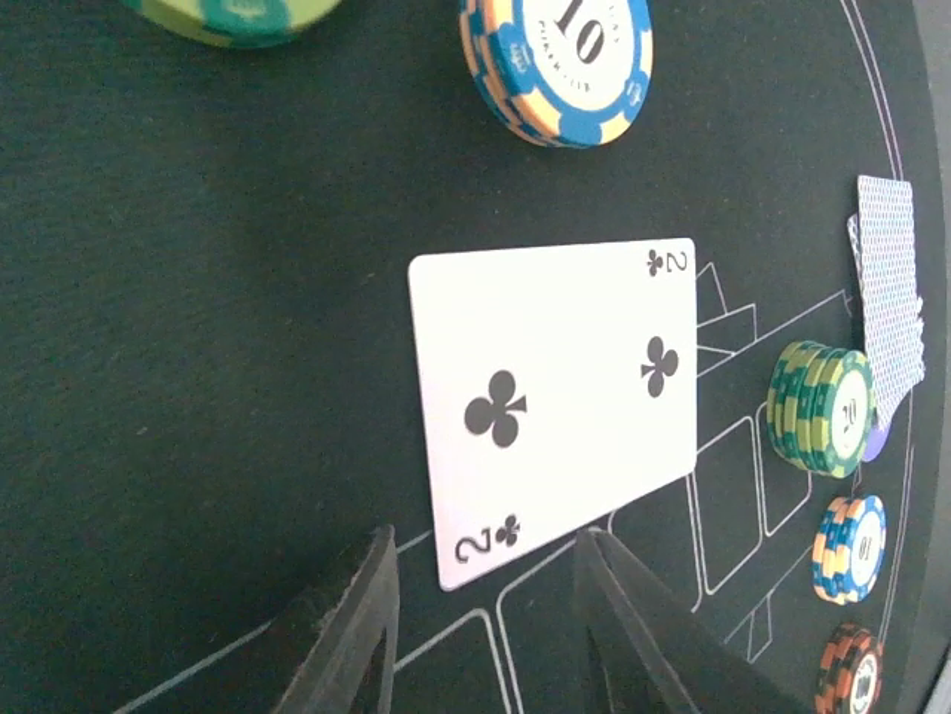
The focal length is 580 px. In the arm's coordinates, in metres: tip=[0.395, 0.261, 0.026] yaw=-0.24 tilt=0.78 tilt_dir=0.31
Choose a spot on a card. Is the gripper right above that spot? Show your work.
Card: pixel (556, 353)
Going straight down, the gripper lands at: (436, 536)
Gap right in the picture ≈ 0.030 m
Gap up in the picture ≈ 0.032 m
Picture right, in the arm's axes = (cos(yaw), sin(yaw)) = (cos(-0.24), sin(-0.24)) = (0.971, -0.238)
Picture up, in the arm's axes = (-sin(yaw), cos(yaw)) = (0.238, 0.971)
Move = gap right · picture right + gap up · picture up = 0.030 · (0.971, -0.238) + 0.032 · (0.238, 0.971) = (0.037, 0.024) m
Target = tip + move = (0.395, 0.261) + (0.037, 0.024) = (0.432, 0.285) m
Length of the move = √(0.037² + 0.024²) = 0.044 m
Lined up (within 0.02 m)? 0.044 ≥ 0.02, so no
